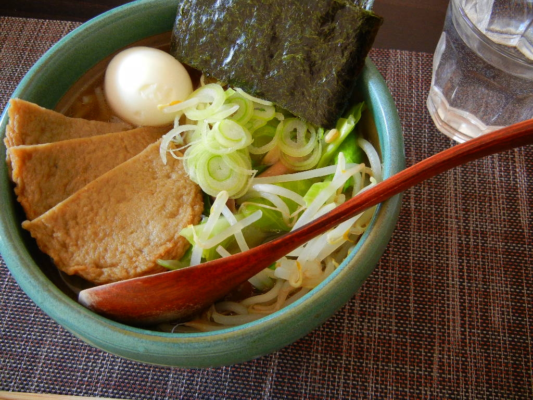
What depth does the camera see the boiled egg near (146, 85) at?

Roughly 384 millimeters

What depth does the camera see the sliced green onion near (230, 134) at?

Roughly 373 millimeters

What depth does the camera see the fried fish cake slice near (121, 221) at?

Roughly 361 millimeters

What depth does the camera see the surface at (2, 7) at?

Roughly 489 millimeters

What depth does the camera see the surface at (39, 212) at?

Roughly 352 millimeters

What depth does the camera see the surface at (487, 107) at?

Roughly 425 millimeters

